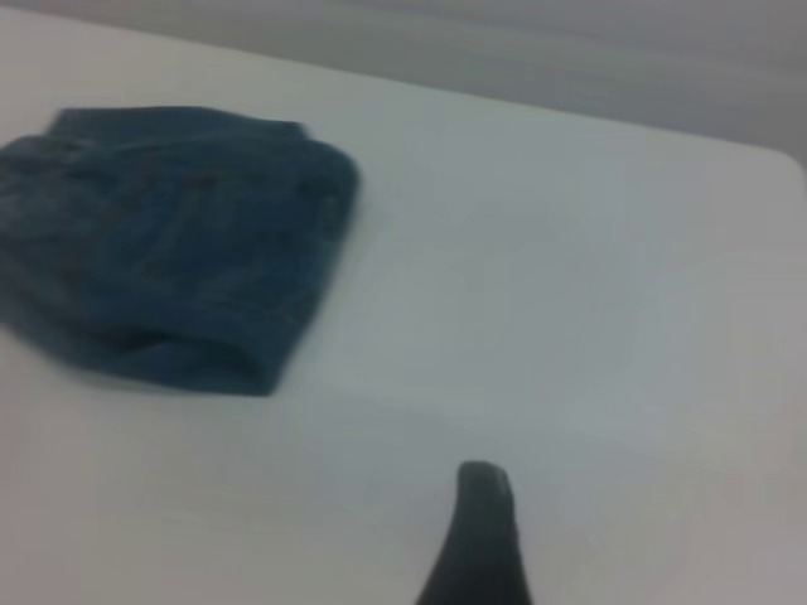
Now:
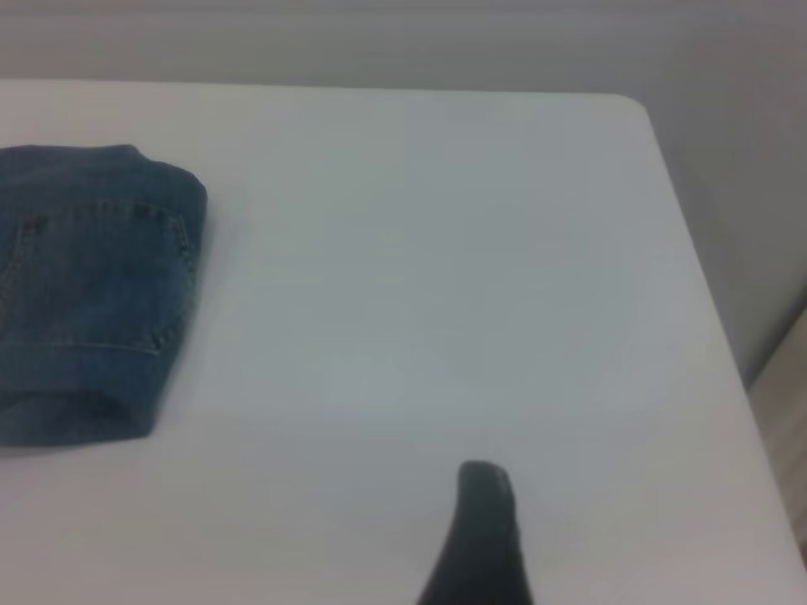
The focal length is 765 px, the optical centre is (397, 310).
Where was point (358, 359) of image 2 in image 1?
[477, 365]
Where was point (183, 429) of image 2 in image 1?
[303, 397]
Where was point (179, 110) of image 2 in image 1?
[345, 97]
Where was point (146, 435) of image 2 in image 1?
[268, 394]
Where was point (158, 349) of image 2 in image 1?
[294, 318]
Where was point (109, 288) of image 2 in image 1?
[260, 252]
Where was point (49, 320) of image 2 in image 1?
[204, 273]
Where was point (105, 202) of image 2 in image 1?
[269, 172]
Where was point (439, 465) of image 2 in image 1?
[541, 484]
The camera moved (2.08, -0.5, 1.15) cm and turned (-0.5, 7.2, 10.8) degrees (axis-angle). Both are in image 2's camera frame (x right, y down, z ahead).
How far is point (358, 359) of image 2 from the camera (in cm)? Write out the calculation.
Same point in image 1: (477, 365)
Lens distortion: small
Without the rotation = (477, 365) rotated by (0.5, -7.2, -10.8) degrees = (389, 351)
Shift in x = 389 − 358 = 31 px
Pixels from centre = 389 − 397 = -8 px
Depth = (focal length × move right − pixels from centre × move ahead) ÷ shift = (765 × 2.08 − (-8) × 1.15) ÷ 31 = (1591.2 − (-9.2)) ÷ 31 = 1600.4 ÷ 31 = 51.6 cm
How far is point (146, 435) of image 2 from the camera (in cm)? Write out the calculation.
Same point in image 1: (268, 394)
Lens distortion: small
Without the rotation = (268, 394) rotated by (0.5, -7.2, -10.8) degrees = (185, 422)
Shift in x = 185 − 146 = 39 px
Pixels from centre = 185 − 397 = -212 px
Depth = (focal length × move right − pixels from centre × move ahead) ÷ shift = (765 × 2.08 − (-212) × 1.15) ÷ 39 = (1591.2 − (-243.8)) ÷ 39 = 1835 ÷ 39 = 47.1 cm
